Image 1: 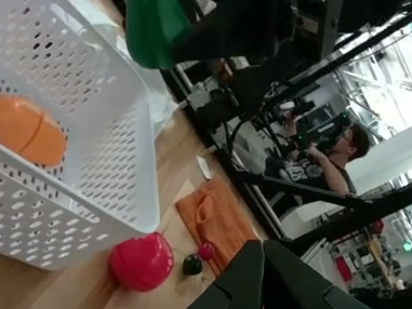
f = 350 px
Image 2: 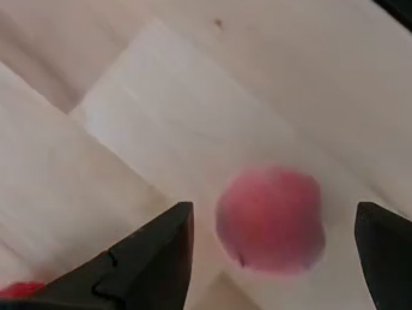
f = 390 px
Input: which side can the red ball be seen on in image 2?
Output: right
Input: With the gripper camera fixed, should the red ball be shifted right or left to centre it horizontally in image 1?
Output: right
